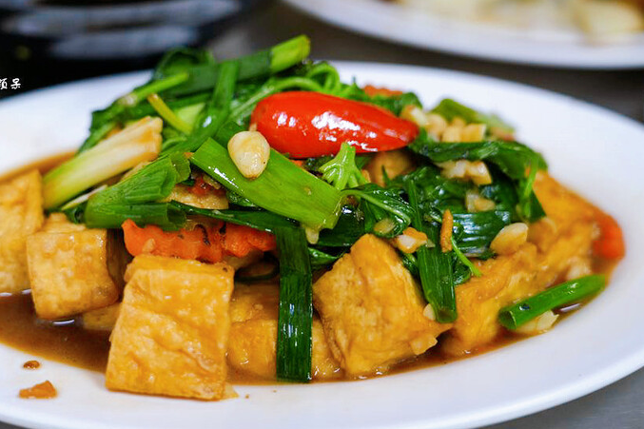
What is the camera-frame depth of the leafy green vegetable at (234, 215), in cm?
41.1
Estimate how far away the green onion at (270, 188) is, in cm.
41.9
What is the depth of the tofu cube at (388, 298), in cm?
41.0
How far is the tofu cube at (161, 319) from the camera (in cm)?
40.2
